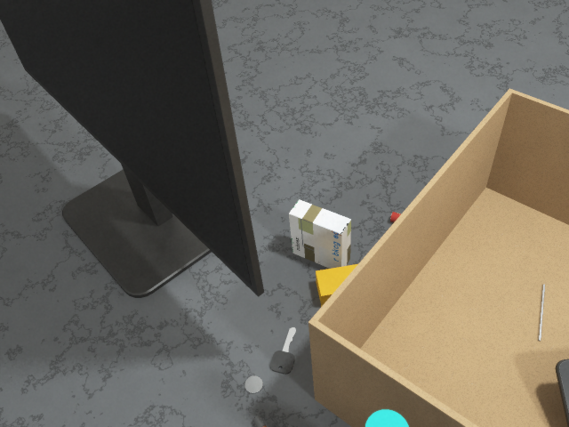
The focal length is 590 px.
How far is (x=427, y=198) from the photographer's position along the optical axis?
62.4 cm

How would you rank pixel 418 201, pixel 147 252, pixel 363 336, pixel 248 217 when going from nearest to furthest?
pixel 248 217 < pixel 418 201 < pixel 363 336 < pixel 147 252

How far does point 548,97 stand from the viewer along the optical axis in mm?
952

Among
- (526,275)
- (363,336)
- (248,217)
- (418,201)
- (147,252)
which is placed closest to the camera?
(248,217)

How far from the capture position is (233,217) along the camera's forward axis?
520 mm

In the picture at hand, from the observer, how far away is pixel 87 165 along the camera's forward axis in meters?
0.927

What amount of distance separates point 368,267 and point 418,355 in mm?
169

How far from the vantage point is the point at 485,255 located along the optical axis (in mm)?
758

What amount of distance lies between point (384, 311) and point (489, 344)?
0.124 meters

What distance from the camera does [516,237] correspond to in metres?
0.773

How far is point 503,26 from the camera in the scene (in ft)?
3.575

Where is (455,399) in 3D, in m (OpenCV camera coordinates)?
(0.186, 0.202, 0.639)

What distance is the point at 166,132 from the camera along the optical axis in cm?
53.3

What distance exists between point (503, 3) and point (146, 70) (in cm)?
89.6

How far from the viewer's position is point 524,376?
65.0cm

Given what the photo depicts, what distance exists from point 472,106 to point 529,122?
0.242 meters

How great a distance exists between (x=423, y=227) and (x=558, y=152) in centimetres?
20.6

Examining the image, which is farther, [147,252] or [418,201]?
[147,252]

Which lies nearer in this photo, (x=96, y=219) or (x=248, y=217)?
(x=248, y=217)

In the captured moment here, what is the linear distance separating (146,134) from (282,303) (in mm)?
279

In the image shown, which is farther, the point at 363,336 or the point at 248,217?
the point at 363,336

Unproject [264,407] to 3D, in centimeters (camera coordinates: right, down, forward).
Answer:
(-2.2, 21.5, 65.2)

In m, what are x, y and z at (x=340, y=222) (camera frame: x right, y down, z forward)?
(0.067, 0.011, 0.708)
